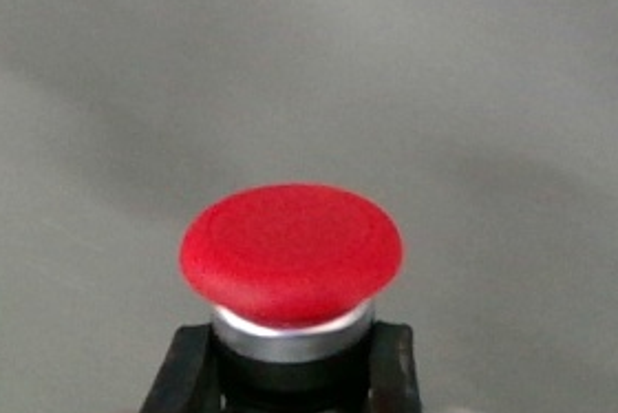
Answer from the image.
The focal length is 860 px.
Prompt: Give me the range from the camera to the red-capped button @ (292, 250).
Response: About 14.3 cm

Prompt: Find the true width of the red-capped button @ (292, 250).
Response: About 3.8 cm

